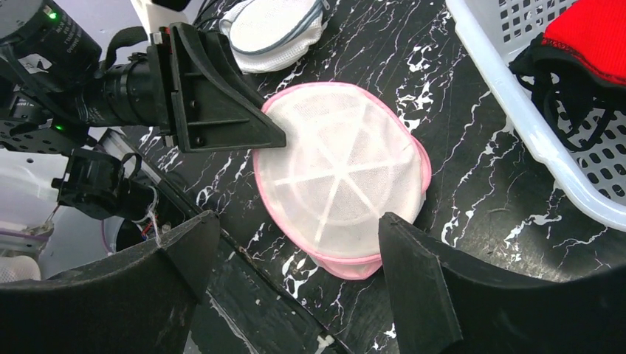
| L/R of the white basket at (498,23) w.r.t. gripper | right |
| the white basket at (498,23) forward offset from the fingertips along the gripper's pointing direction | 24.0 centimeters |
